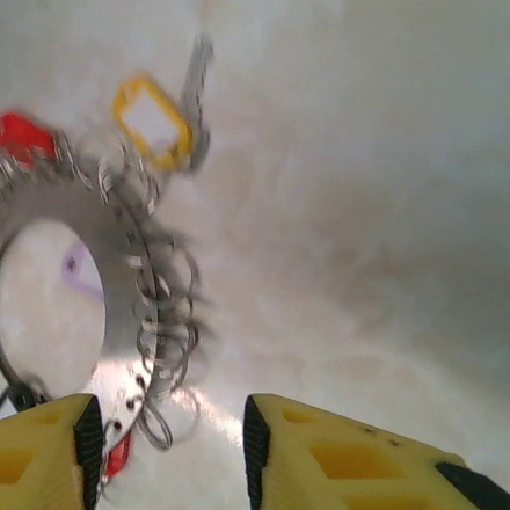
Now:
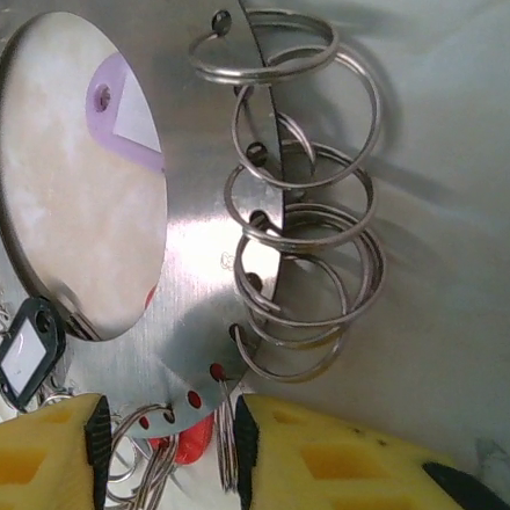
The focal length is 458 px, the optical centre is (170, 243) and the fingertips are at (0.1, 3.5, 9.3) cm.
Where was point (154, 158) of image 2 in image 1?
[99, 295]
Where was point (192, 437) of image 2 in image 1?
[116, 456]
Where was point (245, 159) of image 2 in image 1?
[141, 293]
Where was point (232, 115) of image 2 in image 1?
[136, 275]
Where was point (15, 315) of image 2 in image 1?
out of view
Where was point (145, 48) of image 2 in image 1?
[96, 242]
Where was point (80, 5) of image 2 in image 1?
[62, 215]
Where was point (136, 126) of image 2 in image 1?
[90, 279]
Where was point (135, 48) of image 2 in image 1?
[91, 240]
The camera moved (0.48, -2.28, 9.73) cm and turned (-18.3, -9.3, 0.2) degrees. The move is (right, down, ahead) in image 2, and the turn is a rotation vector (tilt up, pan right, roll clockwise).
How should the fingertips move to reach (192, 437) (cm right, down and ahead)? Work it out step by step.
In image 1: (116, 456)
Lens distortion: small
With the camera's turn undone = (116, 456) rotated by (18.3, 9.3, -0.2) degrees = (193, 295)
Parallax in y = 295 - 437 = -142 px
Pixels from centre = 295 - 243 = 52 px
Depth = (focal length · move down - pixels from centre · move ahead) / parallax = (458 · (-2.28) - 52 · 9.73) / (-142) = (-1044.24 - 505.96) / (-142) = -1550.2 / (-142) = 10.9 cm
Right of the camera = (x - centre x) · depth / focal length = (192 - 170) · 10.9 / 458 = 0.5 cm
Down from the camera = (y - centre y) · depth / focal length = (437 - 243) · 10.9 / 458 = 4.6 cm
From the fingertips = (right, down, depth) - fingertips = (0.5, 4.6, 10.9) - (0.1, 3.5, 9.3) = (0.4, 1.1, 1.6) cm
Between the fingers? maybe
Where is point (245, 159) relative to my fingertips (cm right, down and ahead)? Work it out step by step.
In image 1: (141, 293)
Lens distortion: small
With the camera's turn undone = (141, 293) rotated by (18.3, 9.3, -0.2) degrees = (216, 145)
Parallax in x = 216 - 245 = -29 px
Pixels from centre = 216 - 170 = 46 px
Depth = (focal length · move right - pixels from centre · move ahead) / parallax = (458 · 0.48 - 46 · 9.73) / (-29) = (219.84 - 447.58) / (-29) = -227.74 / (-29) = 7.9 cm
Right of the camera = (x - centre x) · depth / focal length = (245 - 170) · 7.9 / 458 = 1.3 cm
Down from the camera = (y - centre y) · depth / focal length = (159 - 243) · 7.9 / 458 = -1.4 cm
From the fingertips = (right, down, depth) - fingertips = (1.3, -1.4, 7.9) - (0.1, 3.5, 9.3) = (1.2, -4.9, -1.4) cm
Between the fingers? no
